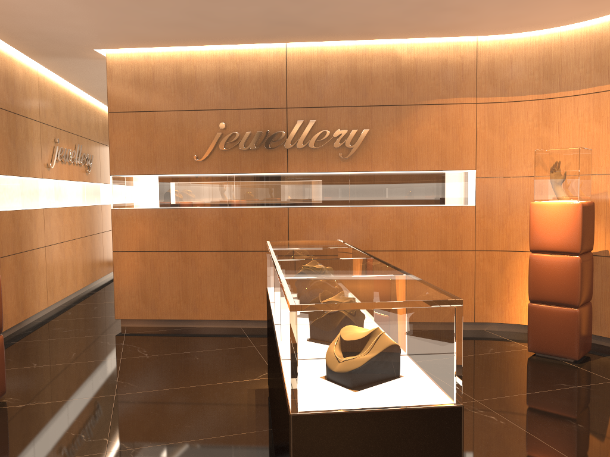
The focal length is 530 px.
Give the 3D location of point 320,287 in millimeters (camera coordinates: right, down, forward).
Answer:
(60, 233, 2093)

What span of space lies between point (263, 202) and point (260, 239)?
44cm

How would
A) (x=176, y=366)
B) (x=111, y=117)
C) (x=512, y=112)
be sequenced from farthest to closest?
(x=111, y=117), (x=512, y=112), (x=176, y=366)

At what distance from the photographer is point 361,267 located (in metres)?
2.65

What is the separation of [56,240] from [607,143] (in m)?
7.04

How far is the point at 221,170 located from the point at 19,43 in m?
2.60

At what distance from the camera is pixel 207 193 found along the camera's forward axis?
246 inches

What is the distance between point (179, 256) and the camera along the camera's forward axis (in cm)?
633

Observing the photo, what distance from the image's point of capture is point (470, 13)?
506cm

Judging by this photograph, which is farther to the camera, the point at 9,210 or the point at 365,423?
the point at 9,210

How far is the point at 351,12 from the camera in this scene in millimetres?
4986

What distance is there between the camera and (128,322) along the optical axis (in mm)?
6490

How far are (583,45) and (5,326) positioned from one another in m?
6.93

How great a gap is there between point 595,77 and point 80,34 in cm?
535

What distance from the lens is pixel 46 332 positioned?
6.25m

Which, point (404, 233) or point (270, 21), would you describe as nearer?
point (270, 21)

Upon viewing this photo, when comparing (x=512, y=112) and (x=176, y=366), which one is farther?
(x=512, y=112)

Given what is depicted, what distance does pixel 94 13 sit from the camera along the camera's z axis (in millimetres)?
4960

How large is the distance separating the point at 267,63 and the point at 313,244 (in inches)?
120

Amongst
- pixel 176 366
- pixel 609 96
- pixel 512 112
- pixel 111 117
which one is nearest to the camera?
pixel 176 366

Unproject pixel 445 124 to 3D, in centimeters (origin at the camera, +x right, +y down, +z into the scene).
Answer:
(159, -118, 598)

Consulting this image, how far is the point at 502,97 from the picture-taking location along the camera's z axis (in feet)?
19.3

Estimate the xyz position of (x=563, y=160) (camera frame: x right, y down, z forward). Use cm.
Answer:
(239, -63, 488)
